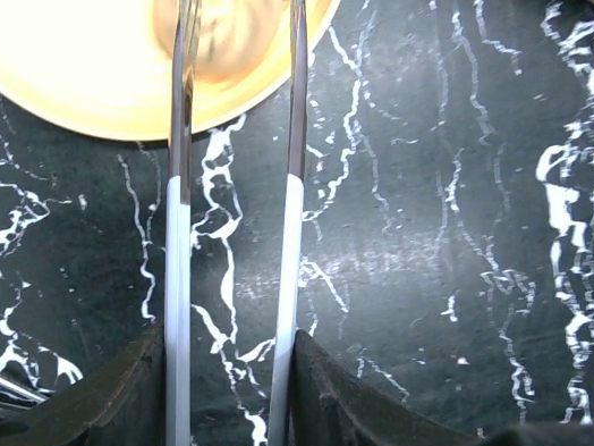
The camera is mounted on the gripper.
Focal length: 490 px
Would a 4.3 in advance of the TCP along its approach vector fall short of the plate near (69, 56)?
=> Yep.
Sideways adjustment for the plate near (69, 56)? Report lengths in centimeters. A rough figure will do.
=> Left: 8 cm.
